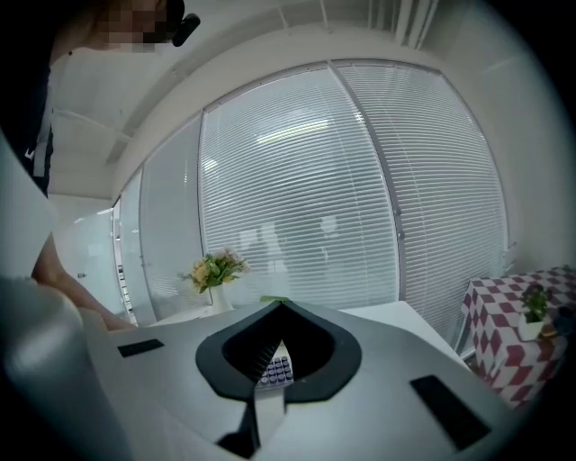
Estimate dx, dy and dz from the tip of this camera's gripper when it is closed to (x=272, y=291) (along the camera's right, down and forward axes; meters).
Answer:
(-0.075, 0.252, 0.563)

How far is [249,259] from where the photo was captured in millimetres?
700

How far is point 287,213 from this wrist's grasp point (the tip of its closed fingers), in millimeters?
560

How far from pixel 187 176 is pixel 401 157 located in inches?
52.34

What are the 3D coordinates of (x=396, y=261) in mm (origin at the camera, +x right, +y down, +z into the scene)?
(497, 133, 518)

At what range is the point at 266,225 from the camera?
0.674m

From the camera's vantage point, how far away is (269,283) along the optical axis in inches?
26.52

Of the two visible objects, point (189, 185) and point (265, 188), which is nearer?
point (265, 188)

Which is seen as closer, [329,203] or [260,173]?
[329,203]

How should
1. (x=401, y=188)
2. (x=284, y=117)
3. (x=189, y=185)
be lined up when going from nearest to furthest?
(x=401, y=188)
(x=284, y=117)
(x=189, y=185)

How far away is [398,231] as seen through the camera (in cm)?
51.3

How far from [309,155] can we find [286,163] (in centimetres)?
12.0

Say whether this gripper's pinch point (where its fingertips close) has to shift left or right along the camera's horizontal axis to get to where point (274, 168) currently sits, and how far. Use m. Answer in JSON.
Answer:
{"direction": "left", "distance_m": 0.060}

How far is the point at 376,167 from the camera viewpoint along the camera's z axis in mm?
535

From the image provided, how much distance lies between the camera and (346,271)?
58.2cm

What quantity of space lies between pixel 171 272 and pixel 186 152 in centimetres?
96.6

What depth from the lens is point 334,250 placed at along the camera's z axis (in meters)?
0.595

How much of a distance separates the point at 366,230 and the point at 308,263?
30.7 cm

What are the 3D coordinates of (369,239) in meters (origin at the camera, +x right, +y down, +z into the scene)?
(0.366, 0.029, 0.555)

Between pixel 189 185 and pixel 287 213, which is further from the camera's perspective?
pixel 189 185

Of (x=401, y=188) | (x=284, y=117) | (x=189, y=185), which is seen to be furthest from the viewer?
(x=189, y=185)

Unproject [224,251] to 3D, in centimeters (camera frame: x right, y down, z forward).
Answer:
(-26.3, 7.9, 52.9)

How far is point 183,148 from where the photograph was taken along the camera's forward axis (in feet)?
2.776

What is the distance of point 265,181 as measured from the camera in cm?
67.4

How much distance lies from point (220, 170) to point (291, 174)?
45.6cm

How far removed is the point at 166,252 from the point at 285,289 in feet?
3.375

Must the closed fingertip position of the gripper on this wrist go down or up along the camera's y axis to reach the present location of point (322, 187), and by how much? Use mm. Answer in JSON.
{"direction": "up", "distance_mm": 263}
